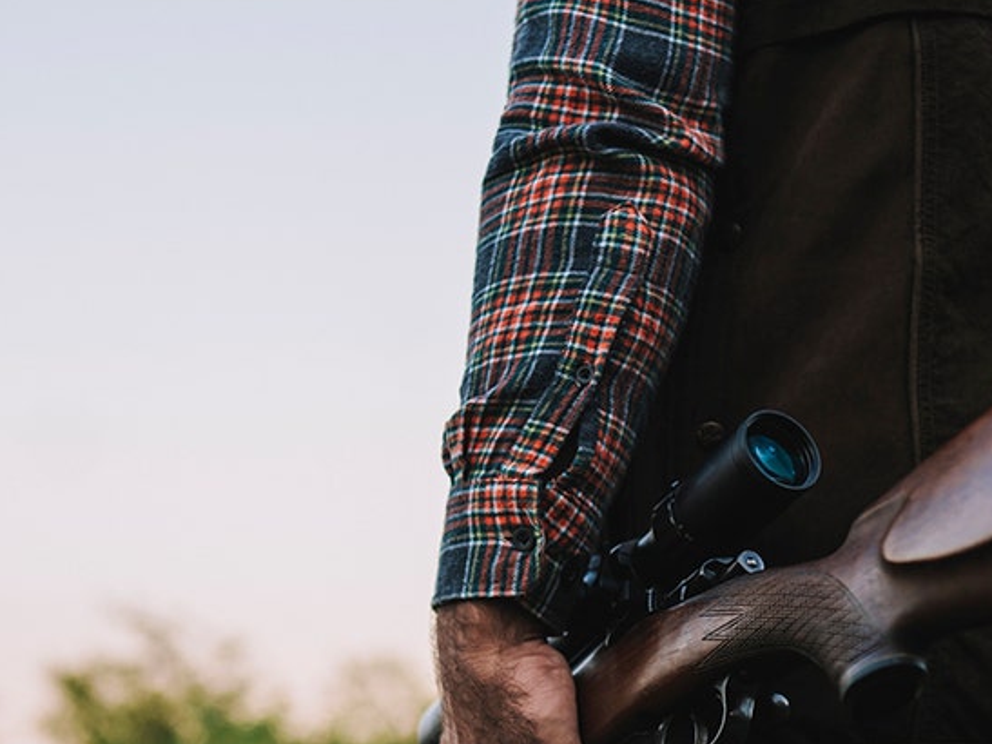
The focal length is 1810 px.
1. Tell me how wide the rifle scope at (728, 498) is. No need to be exact.
42 millimetres.
2. Depth to the rifle scope at (728, 498), please. No need to be exact.
875 millimetres.
3. distance from camera to the rifle at (933, 556)? No need to be exact.
773 millimetres.
